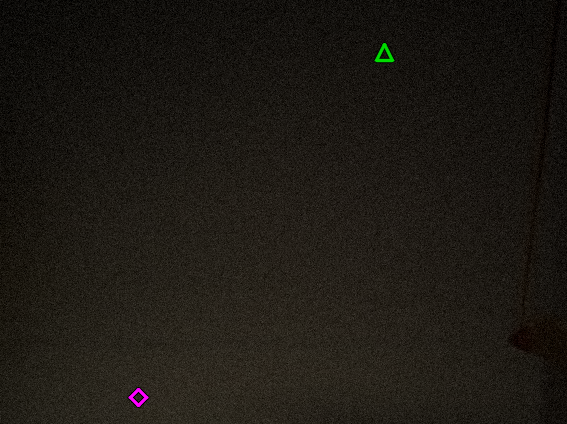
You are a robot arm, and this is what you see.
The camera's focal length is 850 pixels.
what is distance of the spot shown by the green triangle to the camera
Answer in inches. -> 5.0
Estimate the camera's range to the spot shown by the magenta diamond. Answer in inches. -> 5.0
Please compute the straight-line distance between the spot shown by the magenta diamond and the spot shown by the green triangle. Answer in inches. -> 2.4
